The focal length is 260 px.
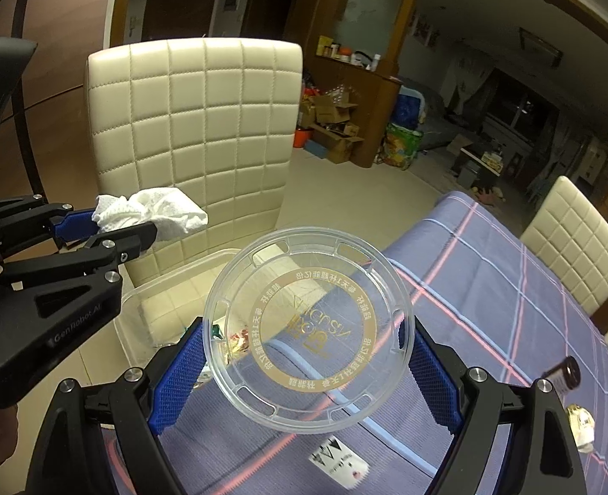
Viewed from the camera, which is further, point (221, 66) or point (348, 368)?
point (221, 66)

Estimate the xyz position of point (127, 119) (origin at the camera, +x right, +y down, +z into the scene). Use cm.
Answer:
(-25.1, -18.3, 27.9)

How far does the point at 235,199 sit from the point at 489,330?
50.3cm

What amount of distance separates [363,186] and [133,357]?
6.514 ft

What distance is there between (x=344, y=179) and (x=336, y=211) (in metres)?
0.47

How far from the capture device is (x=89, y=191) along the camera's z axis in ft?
3.18

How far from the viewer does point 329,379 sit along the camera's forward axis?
0.329ft

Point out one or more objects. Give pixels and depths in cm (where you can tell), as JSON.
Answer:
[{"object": "bin", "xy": [156, 296]}, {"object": "brown bottle", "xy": [565, 375]}, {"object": "lid", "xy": [308, 336], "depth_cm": 11.0}]

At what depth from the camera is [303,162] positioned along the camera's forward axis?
2.10 meters

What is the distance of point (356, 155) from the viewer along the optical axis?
2.25 meters

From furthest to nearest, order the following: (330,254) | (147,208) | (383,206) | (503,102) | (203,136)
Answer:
(503,102), (383,206), (203,136), (147,208), (330,254)

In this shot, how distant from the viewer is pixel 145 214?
0.14 meters

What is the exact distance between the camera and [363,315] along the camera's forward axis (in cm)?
11.1

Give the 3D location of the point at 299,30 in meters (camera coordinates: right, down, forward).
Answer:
(-0.045, -2.081, 1.888)

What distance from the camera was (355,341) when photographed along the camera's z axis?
0.351 ft

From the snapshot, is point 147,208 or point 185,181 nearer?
point 147,208

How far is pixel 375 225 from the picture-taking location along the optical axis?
1689 millimetres

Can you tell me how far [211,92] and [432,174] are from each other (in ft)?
9.37
